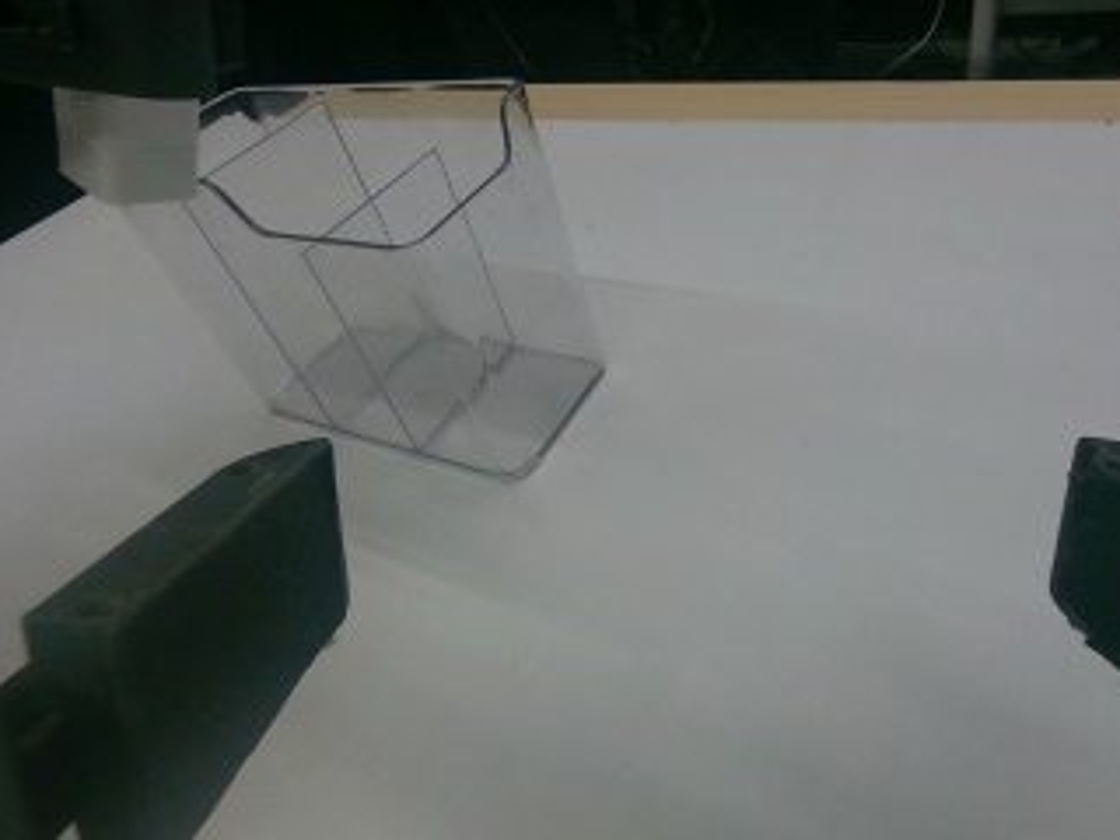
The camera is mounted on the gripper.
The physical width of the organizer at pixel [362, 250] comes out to 5 inches.
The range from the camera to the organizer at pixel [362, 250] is 7 inches.
